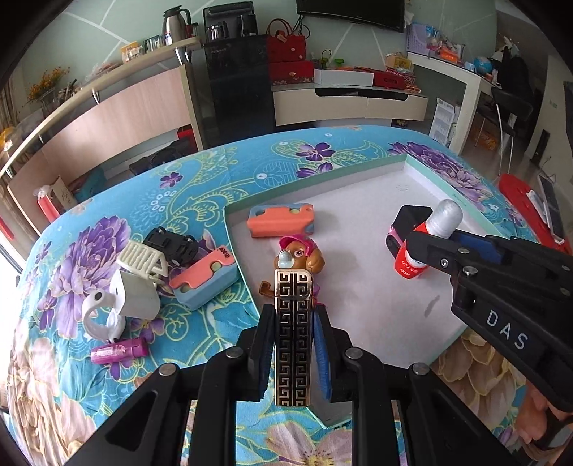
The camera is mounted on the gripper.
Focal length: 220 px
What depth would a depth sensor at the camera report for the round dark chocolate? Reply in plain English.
The camera can't see the round dark chocolate from here.
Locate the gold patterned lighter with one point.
293,337
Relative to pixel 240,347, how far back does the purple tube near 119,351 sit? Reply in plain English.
My estimate is 6.8 centimetres.
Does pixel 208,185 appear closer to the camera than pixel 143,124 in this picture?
yes
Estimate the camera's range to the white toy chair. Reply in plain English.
Depth: 18.2 centimetres.
